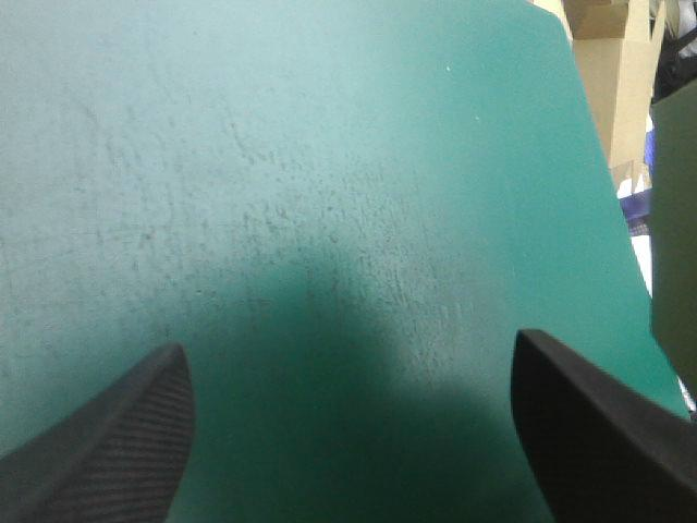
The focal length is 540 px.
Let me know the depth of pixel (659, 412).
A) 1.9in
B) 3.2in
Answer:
B) 3.2in
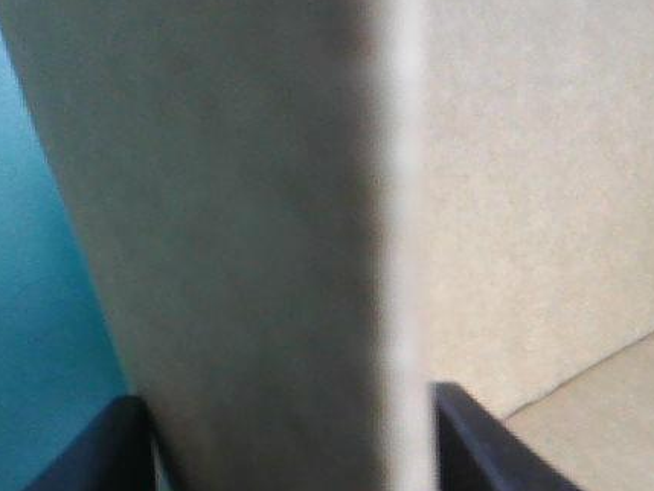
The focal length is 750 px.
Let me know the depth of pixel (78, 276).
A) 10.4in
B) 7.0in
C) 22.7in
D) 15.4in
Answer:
A) 10.4in
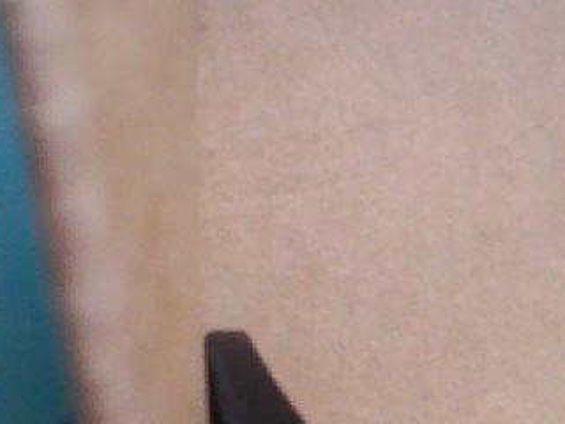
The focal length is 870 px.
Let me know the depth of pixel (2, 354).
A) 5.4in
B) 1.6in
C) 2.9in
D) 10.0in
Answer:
D) 10.0in
